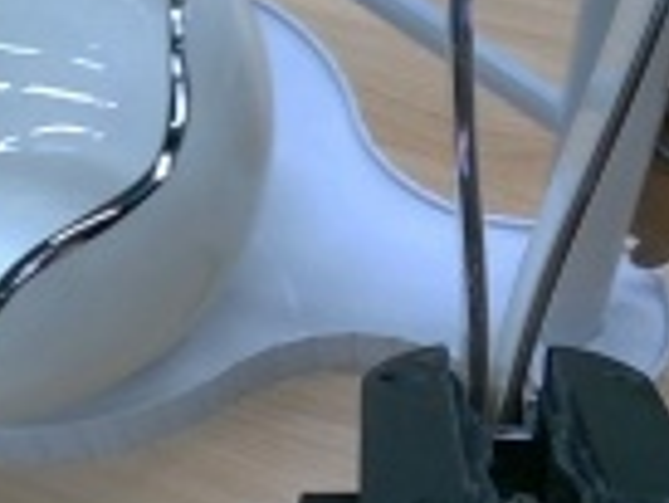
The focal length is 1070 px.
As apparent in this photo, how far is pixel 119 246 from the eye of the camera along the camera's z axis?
0.656 ft

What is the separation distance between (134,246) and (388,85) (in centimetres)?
15.3

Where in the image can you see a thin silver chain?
[466, 90]

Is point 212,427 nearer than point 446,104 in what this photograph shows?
Yes

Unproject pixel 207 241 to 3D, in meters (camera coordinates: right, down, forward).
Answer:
(-0.025, -0.002, 0.219)

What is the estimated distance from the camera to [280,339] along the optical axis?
0.267 meters

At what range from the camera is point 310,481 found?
0.848 ft

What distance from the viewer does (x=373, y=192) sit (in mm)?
295

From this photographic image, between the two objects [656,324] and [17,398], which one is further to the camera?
[656,324]

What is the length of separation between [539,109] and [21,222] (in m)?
0.145

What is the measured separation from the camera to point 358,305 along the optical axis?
0.272m

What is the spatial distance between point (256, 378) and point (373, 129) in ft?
0.308

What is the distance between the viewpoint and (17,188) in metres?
0.290

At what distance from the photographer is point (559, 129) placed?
0.211 metres

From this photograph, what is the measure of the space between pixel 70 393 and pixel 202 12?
0.081 m

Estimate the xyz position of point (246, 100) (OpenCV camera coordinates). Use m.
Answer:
(-0.017, -0.030, 0.224)

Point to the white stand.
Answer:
(617, 65)

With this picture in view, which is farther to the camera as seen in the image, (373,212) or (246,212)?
(373,212)

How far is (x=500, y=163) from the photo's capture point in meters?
0.316
